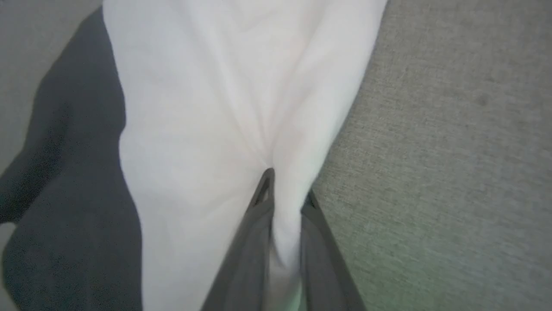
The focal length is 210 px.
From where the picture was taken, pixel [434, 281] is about 87 millimetres away.
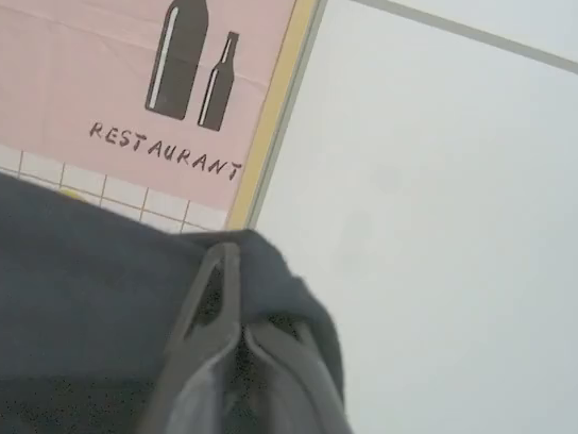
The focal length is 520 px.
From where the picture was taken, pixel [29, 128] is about 522 millimetres away.
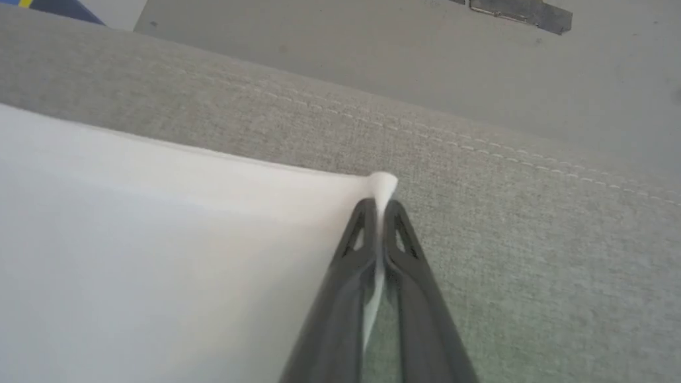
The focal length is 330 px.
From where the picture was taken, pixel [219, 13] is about 494 millimetres away.
